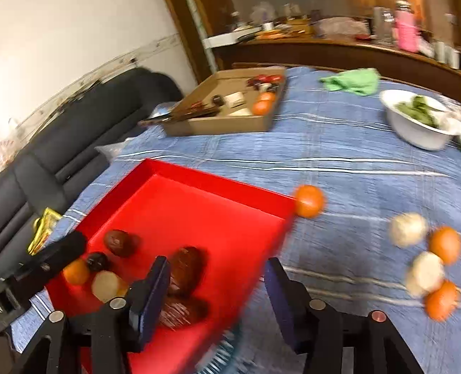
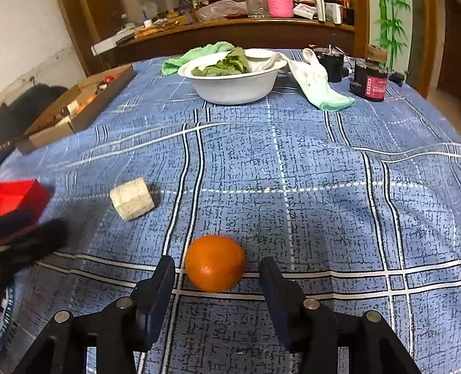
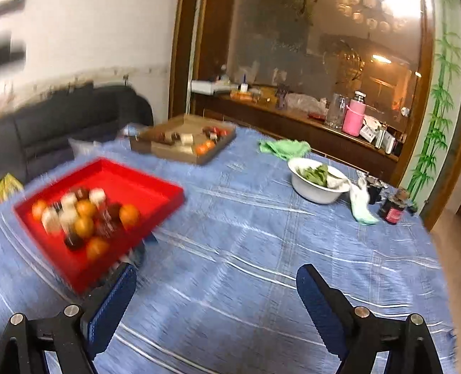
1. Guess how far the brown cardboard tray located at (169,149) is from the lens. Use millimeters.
Close to 495 millimetres.
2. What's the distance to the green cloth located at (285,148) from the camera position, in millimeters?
Around 657 millimetres.
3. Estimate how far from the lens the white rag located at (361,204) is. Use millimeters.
Depth: 438 millimetres.
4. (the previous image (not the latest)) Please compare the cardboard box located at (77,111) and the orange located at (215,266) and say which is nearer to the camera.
The orange, by the look of it.
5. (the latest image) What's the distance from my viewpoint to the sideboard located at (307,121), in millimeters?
Roughly 869 millimetres.
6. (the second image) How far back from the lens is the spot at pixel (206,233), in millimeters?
Estimated at 152 millimetres.
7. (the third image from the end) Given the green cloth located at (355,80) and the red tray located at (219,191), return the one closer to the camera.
It looks like the red tray is nearer.
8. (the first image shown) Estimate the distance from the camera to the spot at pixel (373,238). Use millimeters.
172 millimetres from the camera.
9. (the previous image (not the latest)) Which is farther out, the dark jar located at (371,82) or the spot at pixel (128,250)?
The dark jar located at (371,82) is further away.
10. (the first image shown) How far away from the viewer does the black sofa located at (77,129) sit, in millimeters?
The depth is 889 millimetres.
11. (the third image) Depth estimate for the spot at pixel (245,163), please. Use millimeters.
Looks like 566 millimetres.
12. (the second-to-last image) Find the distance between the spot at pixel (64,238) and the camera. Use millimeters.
99 millimetres from the camera.
